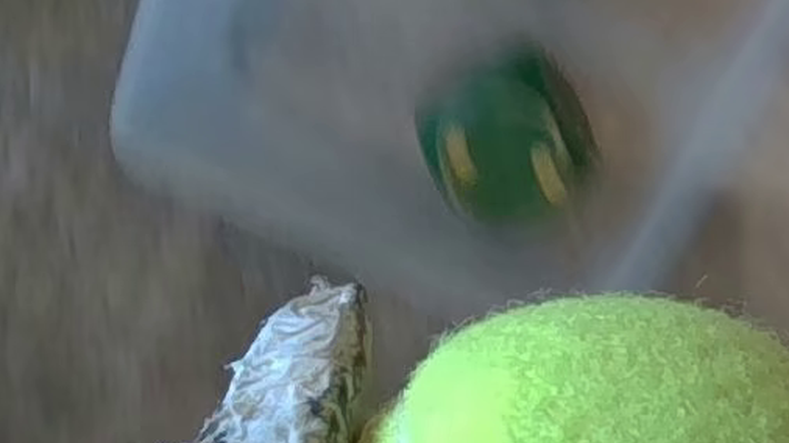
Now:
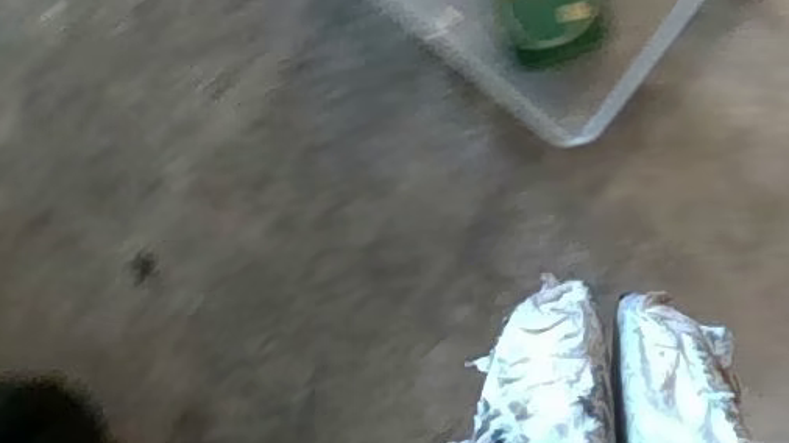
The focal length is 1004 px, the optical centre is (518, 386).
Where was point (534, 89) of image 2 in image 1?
[508, 223]
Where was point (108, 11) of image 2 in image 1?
out of view
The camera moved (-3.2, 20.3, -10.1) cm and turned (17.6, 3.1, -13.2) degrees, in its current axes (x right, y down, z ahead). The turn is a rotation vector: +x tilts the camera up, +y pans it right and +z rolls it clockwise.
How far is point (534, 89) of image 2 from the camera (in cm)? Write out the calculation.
Match in image 1: (508, 223)
Lens distortion: small
Corrected for the turn = (508, 223) rotated by (-17.6, -3.1, 13.2) degrees = (456, 527)
Parallax in y = 527 − 89 = 438 px
Pixels from centre = 527 − 386 = 141 px
Depth = (focal length × move down − pixels from centre × move ahead) / parallax = (1004 × 20.3 − 141 × (-10.1)) / 438 = (20381.2 − (-1424.1)) / 438 = 21805.3 / 438 = 49.8 cm
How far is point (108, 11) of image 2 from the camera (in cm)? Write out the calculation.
Match in image 1: out of view, so can't triangulate
Estimated depth ≈ 53.5 cm
